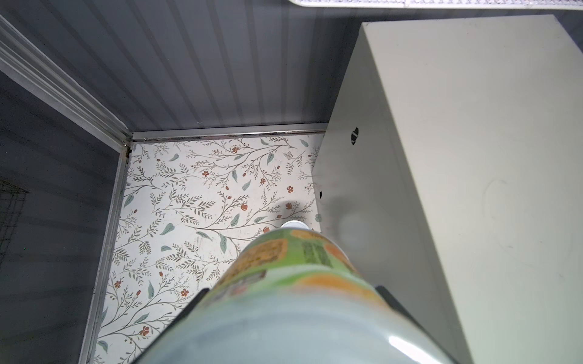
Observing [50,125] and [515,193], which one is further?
[50,125]

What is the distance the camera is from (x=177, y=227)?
464 mm

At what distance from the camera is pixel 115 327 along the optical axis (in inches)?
15.67

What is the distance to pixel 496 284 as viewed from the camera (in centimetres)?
12.5

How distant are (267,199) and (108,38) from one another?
0.392 metres

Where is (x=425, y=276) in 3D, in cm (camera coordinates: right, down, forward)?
(9.2, 6.1, 14.1)

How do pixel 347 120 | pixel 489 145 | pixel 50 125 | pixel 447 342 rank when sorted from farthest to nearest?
pixel 50 125 → pixel 347 120 → pixel 489 145 → pixel 447 342

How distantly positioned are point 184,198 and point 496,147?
1.746ft

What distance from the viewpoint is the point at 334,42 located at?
38.1 cm

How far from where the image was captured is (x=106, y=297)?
1.357ft

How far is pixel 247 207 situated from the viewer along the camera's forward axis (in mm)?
487

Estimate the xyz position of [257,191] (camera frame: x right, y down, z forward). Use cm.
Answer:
(-8.5, 2.1, 50.1)

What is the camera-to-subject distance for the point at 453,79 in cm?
17.5

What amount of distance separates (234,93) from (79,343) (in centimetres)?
58.3

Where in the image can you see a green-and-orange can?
(300, 267)

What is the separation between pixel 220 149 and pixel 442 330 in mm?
520

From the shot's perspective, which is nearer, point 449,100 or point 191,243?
point 449,100

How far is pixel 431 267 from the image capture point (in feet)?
0.440
